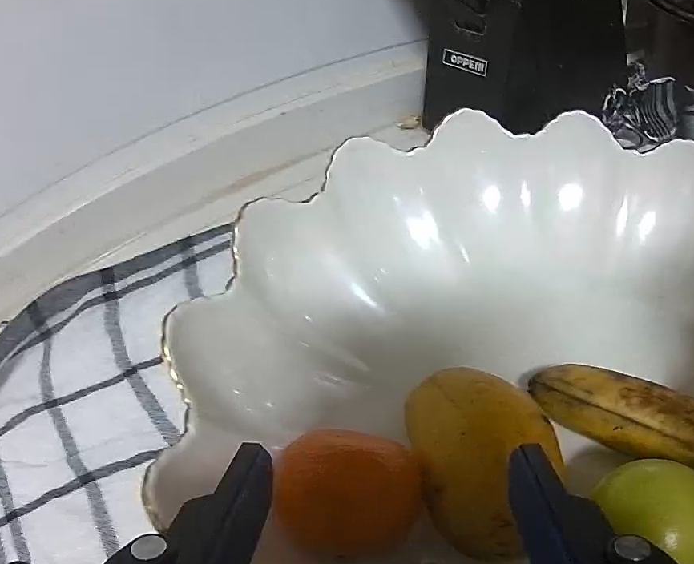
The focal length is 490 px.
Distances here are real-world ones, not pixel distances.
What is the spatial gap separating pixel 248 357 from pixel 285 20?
0.25 metres

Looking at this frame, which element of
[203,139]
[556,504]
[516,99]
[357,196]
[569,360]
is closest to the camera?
[556,504]

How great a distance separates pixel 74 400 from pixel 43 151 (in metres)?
0.17

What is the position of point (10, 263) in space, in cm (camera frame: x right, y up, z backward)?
(-24.0, 1.9, -29.3)

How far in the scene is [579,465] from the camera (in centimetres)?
16.2

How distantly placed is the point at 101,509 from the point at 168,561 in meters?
0.15

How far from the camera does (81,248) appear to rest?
0.32 m

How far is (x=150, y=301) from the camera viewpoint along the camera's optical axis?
276mm

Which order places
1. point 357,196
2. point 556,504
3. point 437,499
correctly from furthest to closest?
point 357,196 → point 437,499 → point 556,504

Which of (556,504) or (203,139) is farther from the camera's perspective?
(203,139)

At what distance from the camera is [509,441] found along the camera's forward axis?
142 mm

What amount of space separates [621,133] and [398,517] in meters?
0.33

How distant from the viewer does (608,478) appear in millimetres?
123

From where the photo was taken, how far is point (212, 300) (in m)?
0.18

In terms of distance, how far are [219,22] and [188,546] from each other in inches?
12.56

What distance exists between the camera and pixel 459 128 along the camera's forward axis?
0.789ft

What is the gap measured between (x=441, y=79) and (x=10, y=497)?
1.248 ft

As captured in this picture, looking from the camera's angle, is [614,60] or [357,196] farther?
[614,60]

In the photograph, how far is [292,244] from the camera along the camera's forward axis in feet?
0.70

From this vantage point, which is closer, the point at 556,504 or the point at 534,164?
the point at 556,504

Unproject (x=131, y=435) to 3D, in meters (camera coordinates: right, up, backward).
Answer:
(-0.106, -0.072, -0.215)

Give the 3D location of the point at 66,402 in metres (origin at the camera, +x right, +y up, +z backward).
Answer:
(-0.157, -0.062, -0.236)

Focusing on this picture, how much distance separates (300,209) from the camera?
217 mm
